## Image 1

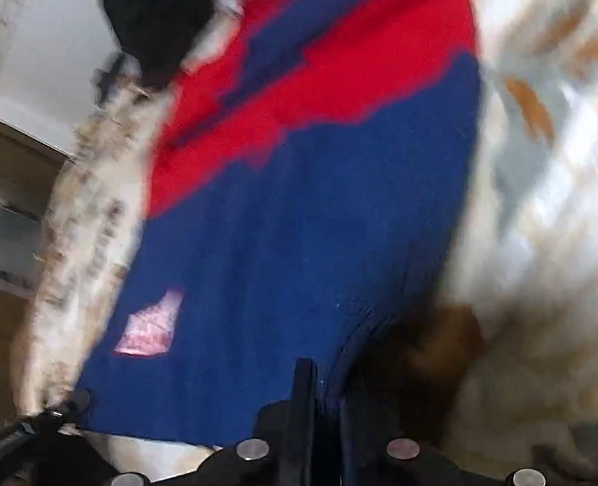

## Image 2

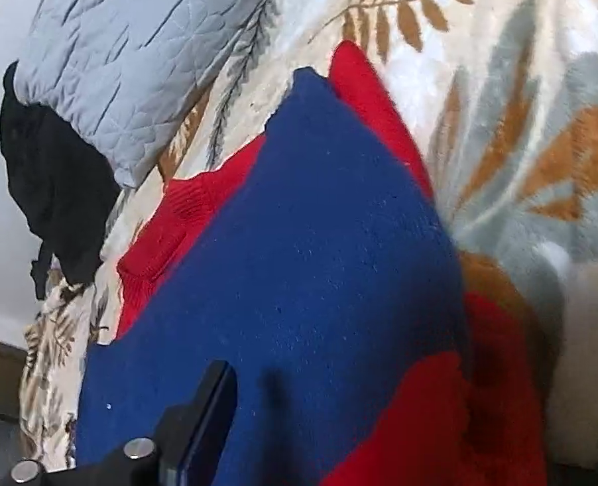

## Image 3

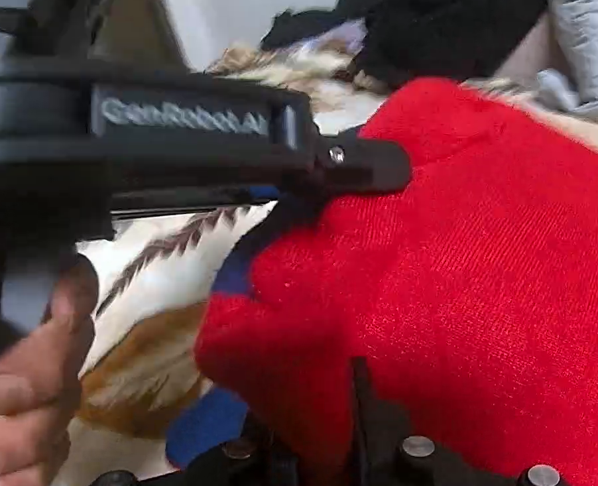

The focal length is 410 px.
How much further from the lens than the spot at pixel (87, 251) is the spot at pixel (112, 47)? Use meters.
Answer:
0.66 meters.
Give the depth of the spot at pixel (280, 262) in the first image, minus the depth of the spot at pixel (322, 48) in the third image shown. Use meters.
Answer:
-0.41 meters.
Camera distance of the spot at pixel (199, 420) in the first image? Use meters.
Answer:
0.24 meters.
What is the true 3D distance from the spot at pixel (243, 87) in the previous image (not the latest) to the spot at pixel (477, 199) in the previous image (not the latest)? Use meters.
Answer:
0.30 meters.
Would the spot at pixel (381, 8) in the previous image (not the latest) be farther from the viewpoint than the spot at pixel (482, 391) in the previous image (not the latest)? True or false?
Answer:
True.
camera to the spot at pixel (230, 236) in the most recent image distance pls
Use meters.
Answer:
0.34 meters.
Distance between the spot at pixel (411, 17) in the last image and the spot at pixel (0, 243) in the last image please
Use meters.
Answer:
0.57 meters.
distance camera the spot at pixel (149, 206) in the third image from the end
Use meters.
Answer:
0.44 meters.
